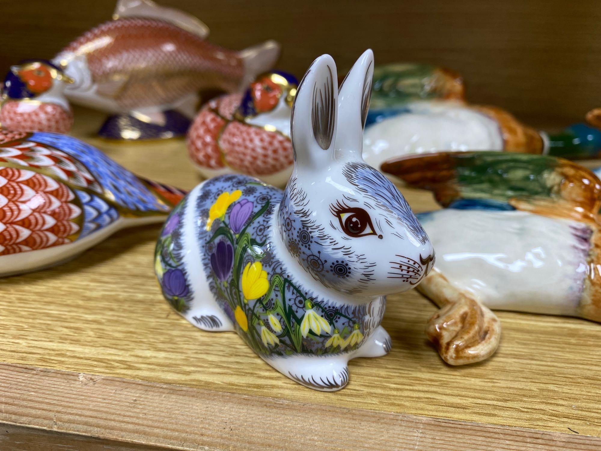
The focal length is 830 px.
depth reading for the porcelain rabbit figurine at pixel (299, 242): 0.185m
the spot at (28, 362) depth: 0.209m
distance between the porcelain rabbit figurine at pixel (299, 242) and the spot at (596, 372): 0.085m
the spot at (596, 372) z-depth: 0.209m
